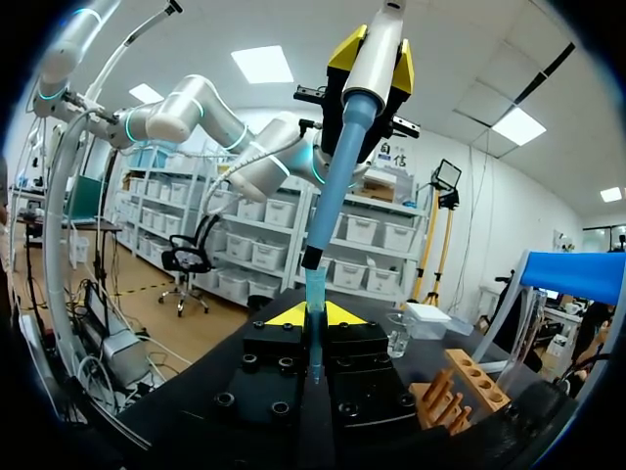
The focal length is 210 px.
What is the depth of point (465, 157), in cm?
219.0
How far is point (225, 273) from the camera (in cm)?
202.4
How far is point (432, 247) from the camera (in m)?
2.15
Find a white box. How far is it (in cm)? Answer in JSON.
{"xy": [362, 227], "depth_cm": 182.7}
